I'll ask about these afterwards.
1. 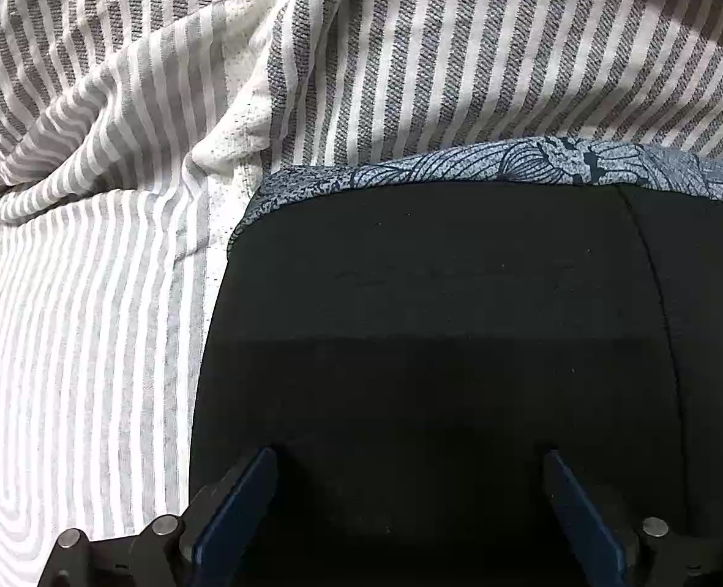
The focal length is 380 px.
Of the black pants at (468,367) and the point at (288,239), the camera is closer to the black pants at (468,367).
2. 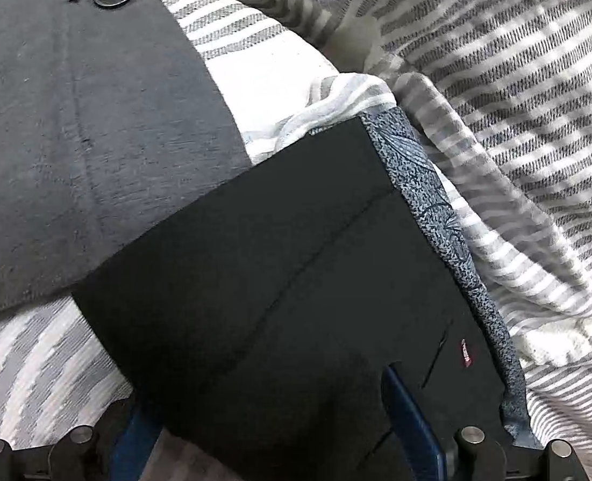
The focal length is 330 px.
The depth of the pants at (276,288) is 4.9 inches.
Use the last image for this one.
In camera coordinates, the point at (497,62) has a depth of 6.1 inches.
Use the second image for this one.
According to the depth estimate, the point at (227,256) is 4.7 inches from the camera.
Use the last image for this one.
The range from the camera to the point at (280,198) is 5.3 inches.
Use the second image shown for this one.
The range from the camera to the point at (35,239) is 3.8 inches.
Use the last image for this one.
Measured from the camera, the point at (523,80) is 6.0 inches away.
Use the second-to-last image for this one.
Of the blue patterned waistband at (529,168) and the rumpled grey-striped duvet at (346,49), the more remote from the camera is the rumpled grey-striped duvet.
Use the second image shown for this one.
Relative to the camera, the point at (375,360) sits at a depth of 5.3 inches.
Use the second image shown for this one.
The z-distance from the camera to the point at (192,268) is 4.5 inches.
